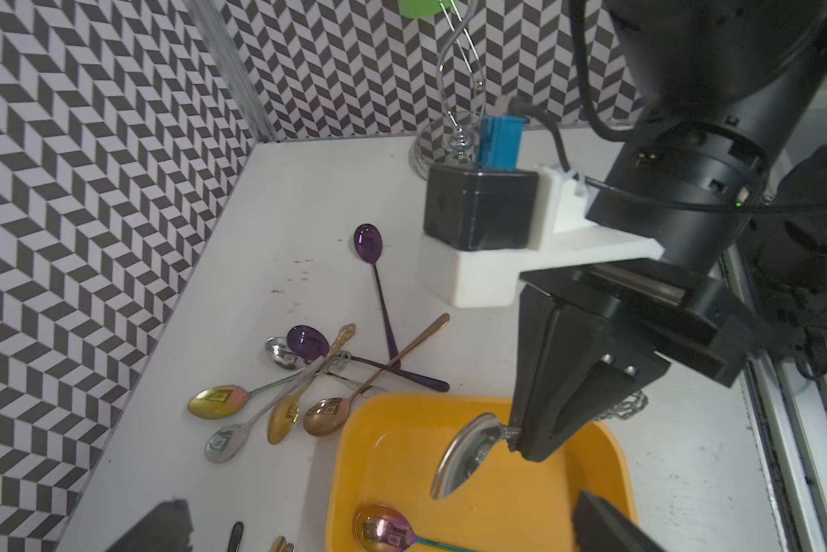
### To separate the dark purple spoon near column 307, row 342 from the gripper, is it good advice to move the dark purple spoon near column 307, row 342 toward the camera image's left?
Yes.

### Suppose a hand presses on the camera-view left side of the dark purple spoon near column 307, row 342 and shoves it sideways; will the dark purple spoon near column 307, row 342 go toward the gripper or away from the gripper?
Toward the gripper.

